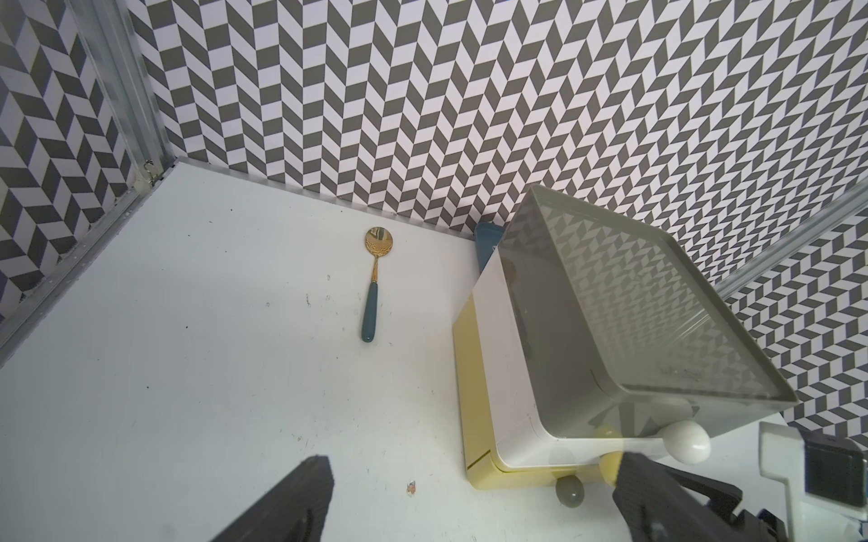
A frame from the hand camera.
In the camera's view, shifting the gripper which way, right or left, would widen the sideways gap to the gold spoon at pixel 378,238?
right
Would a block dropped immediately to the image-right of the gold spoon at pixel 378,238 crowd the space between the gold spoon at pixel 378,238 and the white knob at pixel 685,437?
yes
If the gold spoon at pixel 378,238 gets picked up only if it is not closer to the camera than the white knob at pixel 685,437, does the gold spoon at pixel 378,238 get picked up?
yes
